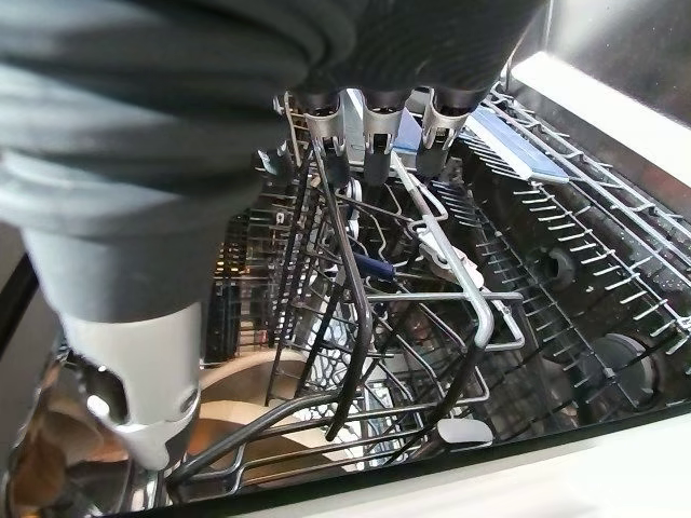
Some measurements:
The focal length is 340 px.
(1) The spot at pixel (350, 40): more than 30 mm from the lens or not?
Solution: Yes
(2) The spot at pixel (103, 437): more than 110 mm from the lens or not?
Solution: Yes
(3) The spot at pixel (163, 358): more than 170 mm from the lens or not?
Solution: No
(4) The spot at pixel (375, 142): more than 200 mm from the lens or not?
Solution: No
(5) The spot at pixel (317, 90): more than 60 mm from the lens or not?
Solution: Yes
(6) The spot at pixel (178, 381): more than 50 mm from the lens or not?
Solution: Yes
